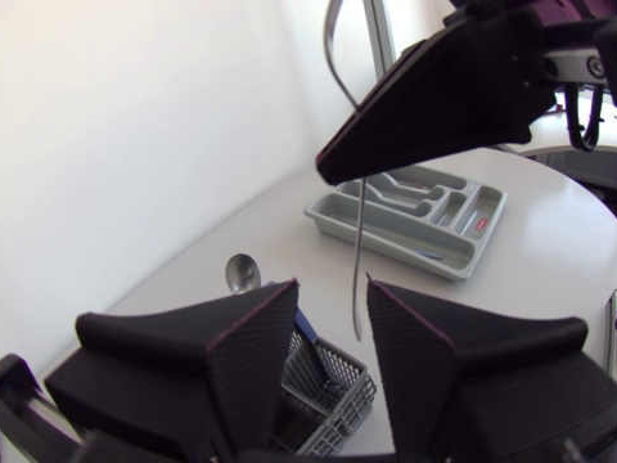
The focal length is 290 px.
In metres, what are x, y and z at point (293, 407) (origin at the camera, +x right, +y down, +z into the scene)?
(-0.019, 0.184, 0.266)

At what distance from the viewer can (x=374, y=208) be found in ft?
1.881

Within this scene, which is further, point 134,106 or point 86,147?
point 134,106

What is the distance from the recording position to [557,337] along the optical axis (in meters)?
0.039

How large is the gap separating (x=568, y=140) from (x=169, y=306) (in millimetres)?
1309

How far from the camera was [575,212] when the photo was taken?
0.442 meters

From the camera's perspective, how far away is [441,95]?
87 millimetres

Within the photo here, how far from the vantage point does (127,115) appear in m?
0.531

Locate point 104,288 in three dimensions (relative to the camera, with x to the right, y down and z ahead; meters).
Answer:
(-0.499, 0.148, 0.578)

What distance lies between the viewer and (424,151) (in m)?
0.100

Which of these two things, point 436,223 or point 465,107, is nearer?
point 465,107

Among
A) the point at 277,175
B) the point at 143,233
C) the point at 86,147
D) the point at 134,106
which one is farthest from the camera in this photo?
the point at 277,175

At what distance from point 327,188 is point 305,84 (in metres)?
0.387

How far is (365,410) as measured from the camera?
0.278 meters

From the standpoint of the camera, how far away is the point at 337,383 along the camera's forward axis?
12.72 inches

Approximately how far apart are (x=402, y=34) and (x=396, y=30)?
7.4 cm

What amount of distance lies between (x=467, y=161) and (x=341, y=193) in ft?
1.351

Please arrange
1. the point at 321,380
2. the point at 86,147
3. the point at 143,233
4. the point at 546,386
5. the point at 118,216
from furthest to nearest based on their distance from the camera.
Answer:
the point at 143,233 → the point at 118,216 → the point at 86,147 → the point at 321,380 → the point at 546,386

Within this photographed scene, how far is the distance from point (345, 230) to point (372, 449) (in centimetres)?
38.1

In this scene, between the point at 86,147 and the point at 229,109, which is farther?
the point at 229,109

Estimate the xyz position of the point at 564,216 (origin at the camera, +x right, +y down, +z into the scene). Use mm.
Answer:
(548, -20, 447)

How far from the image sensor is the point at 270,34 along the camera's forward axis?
28.70 inches

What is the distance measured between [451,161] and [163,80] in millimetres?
801
